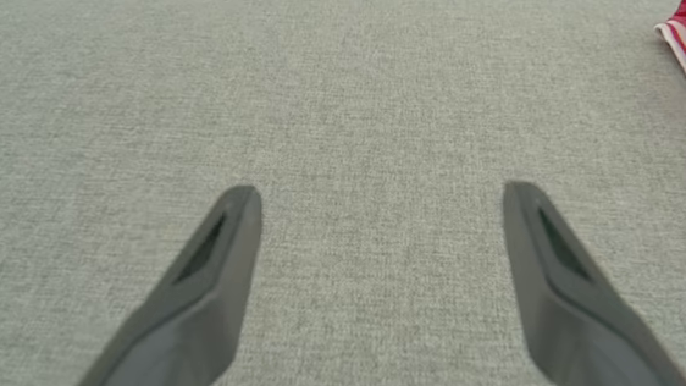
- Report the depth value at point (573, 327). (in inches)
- Approximately 3.2in.
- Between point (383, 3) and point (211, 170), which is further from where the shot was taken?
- Point (383, 3), I'd say.
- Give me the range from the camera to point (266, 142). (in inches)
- It's 8.8in away.
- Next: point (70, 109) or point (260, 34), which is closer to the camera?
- That would be point (70, 109).
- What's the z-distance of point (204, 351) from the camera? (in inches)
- Maybe 3.2in.
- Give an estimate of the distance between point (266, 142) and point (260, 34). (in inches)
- Straight line: 3.5in.
